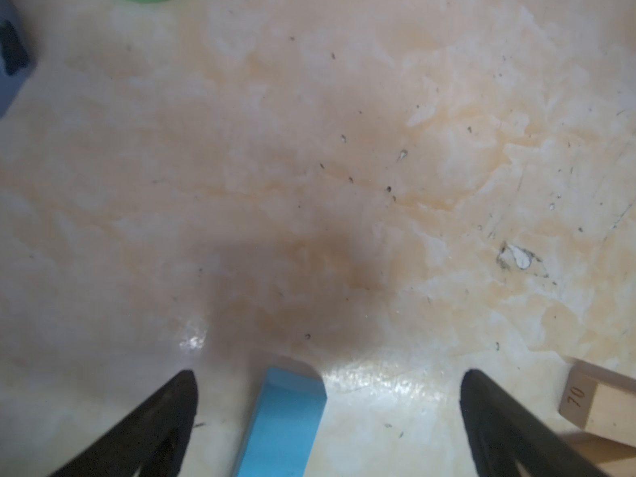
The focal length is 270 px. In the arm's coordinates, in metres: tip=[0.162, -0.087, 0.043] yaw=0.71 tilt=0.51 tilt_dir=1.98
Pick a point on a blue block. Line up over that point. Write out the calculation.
Blue block: pixel (278, 440)
Spot straight below the gripper: (314, 343)
Error right in the image ≈ -0.017 m
Error up in the image ≈ -0.034 m
Image right, in the arm's axes = (cos(yaw), sin(yaw)) = (cos(0.71), sin(0.71)) = (0.758, 0.652)
Image up, in the arm's axes = (-sin(yaw), cos(yaw)) = (-0.652, 0.758)
Move = error right × image right + error up × image up = -0.017 × (0.758, 0.652) + (-0.034) × (-0.652, 0.758) = (0.009, -0.037) m
Target = tip + move = (0.162, -0.087) + (0.009, -0.037) = (0.171, -0.124) m
Distance to move = √(0.009² + (-0.037)²) = 0.038 m
Lined up to begin with (within 0.02 m)? 0.038 ≥ 0.02, so no
